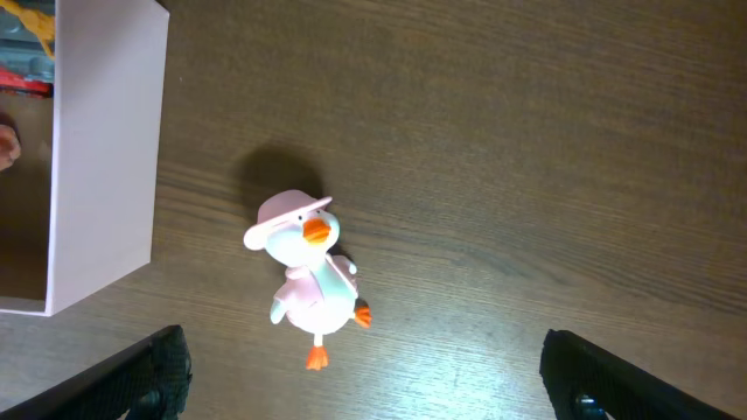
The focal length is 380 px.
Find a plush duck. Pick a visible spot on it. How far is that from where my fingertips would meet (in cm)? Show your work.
Where the fingertips would meet: at (369, 347), depth ≈ 9.5 cm
Plush duck: at (294, 231), depth ≈ 24.6 cm
Forward = object depth - fingertip depth = 24.6 - 9.5 = 15.1 cm
Right of the fingertips ≈ -4.9 cm
Down from the fingertips ≈ -2.0 cm
Total distance = √(forward² + right² + down²) = √(15.1² + (-4.9)² + (-2.0)²) = 16.0 cm
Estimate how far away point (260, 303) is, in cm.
30.4
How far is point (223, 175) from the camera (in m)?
0.289
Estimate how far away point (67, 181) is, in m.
0.181
